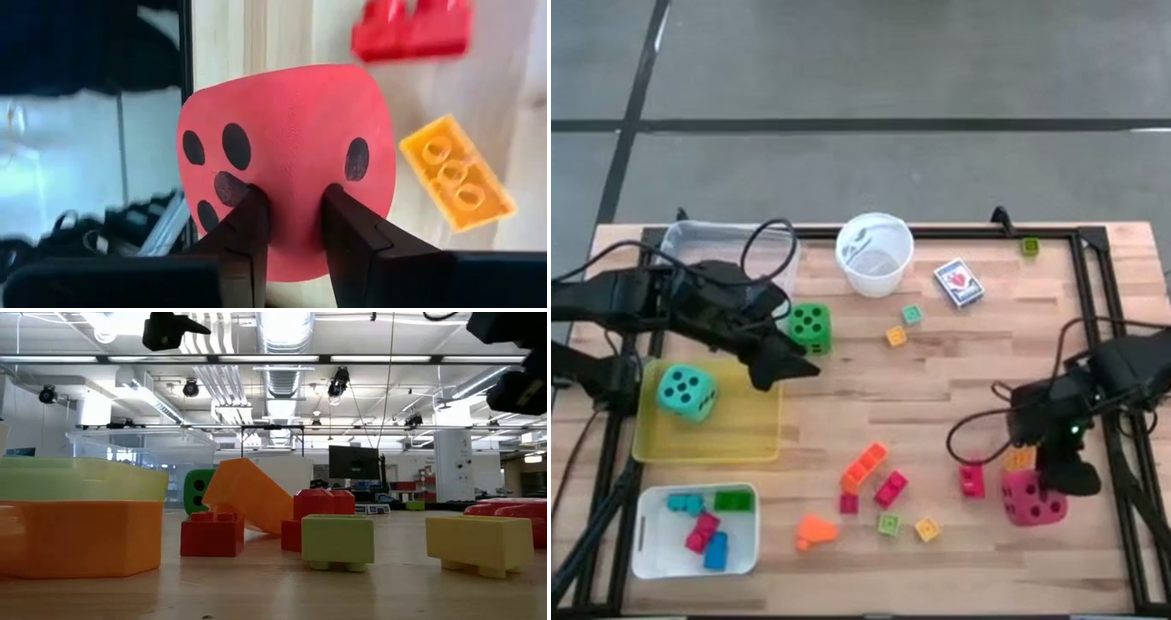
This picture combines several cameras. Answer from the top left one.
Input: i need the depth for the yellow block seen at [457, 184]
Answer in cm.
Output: about 16.3 cm
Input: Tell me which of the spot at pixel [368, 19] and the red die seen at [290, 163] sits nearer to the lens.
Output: the red die seen at [290, 163]
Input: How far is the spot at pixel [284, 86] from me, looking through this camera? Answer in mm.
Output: about 91 mm
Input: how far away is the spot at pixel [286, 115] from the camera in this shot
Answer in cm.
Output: about 9.0 cm
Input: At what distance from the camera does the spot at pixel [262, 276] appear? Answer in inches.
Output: about 3.1 in
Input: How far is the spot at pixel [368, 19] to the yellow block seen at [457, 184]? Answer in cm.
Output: about 11.3 cm
